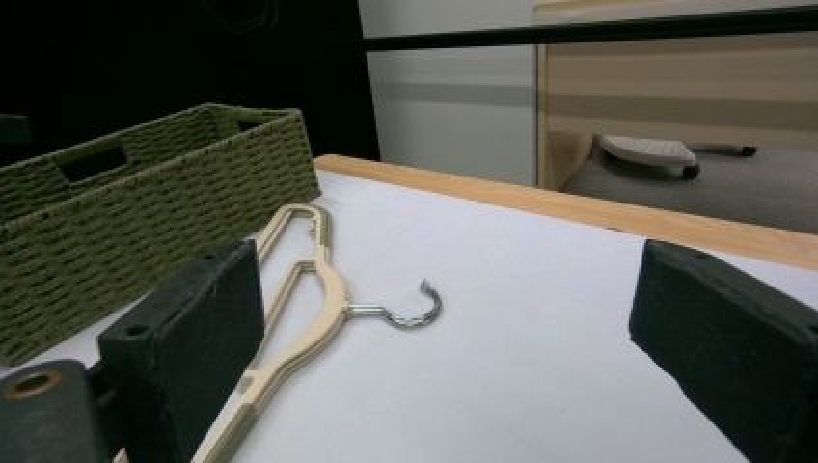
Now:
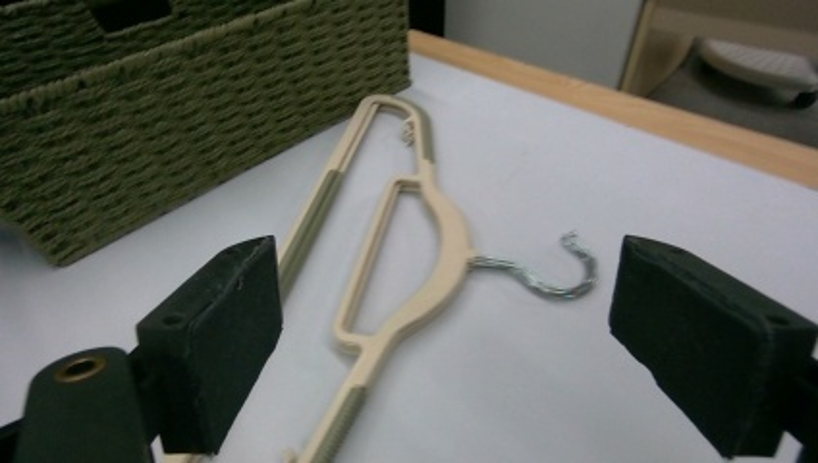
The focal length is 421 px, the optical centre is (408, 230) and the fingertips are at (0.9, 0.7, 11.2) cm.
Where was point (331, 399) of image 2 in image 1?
[227, 421]
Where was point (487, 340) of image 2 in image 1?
[355, 364]
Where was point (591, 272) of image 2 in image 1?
[437, 306]
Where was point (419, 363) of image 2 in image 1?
[303, 387]
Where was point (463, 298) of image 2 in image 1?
[341, 337]
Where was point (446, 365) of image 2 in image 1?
[321, 385]
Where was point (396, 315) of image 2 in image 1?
[282, 354]
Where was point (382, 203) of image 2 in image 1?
[284, 280]
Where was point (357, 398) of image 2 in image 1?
[245, 415]
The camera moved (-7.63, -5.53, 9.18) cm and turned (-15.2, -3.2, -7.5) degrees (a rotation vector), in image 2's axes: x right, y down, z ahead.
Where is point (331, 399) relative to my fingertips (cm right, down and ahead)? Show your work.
In image 1: (227, 421)
Lens distortion: small
Without the rotation = (227, 421) rotated by (15.2, 3.2, 7.5) degrees = (252, 275)
Disparity in y = 275 - 399 = -124 px
Pixels from centre = 275 - 230 = 45 px
Depth = (focal length * move down - pixels from centre * move ahead) / disparity = (421 * (-5.53) - 45 * 9.18) / (-124) = (-2328.13 - 413.1) / (-124) = -2741.23 / (-124) = 22.1 cm
Right of the camera = (x - centre x) * depth / focal length = (331 - 408) * 22.1 / 421 = -4.0 cm
Down from the camera = (y - centre y) * depth / focal length = (399 - 230) * 22.1 / 421 = 8.9 cm
Offset = (right, down, depth) - fingertips = (-4.0, 8.9, 22.1) - (0.9, 0.7, 11.2) = (-4.9, 8.2, 10.9) cm
If I closed now, would that point be between the fingertips? no
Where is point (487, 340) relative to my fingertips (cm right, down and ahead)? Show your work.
In image 1: (355, 364)
Lens distortion: small
Without the rotation = (355, 364) rotated by (15.2, 3.2, 7.5) degrees = (372, 242)
Disparity in x = 372 - 487 = -115 px
Pixels from centre = 372 - 408 = -36 px
Depth = (focal length * move right - pixels from centre * move ahead) / disparity = (421 * (-7.63) - (-36) * 9.18) / (-115) = (-3212.23 - (-330.48)) / (-115) = -2881.75 / (-115) = 25.1 cm
Right of the camera = (x - centre x) * depth / focal length = (487 - 408) * 25.1 / 421 = 4.7 cm
Down from the camera = (y - centre y) * depth / focal length = (340 - 230) * 25.1 / 421 = 6.6 cm
Offset = (right, down, depth) - fingertips = (4.7, 6.6, 25.1) - (0.9, 0.7, 11.2) = (3.8, 5.9, 13.9) cm
If I closed now, would that point be between the fingertips? no
